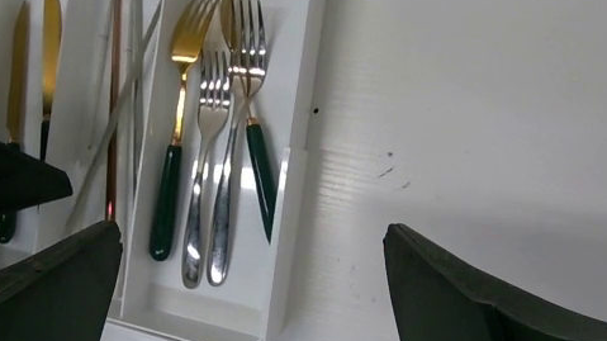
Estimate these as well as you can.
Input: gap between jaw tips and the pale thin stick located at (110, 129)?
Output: 258 mm
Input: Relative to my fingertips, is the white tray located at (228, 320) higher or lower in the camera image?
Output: lower
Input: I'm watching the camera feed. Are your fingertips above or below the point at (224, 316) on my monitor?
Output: above
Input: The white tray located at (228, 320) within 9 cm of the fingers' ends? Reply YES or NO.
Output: NO
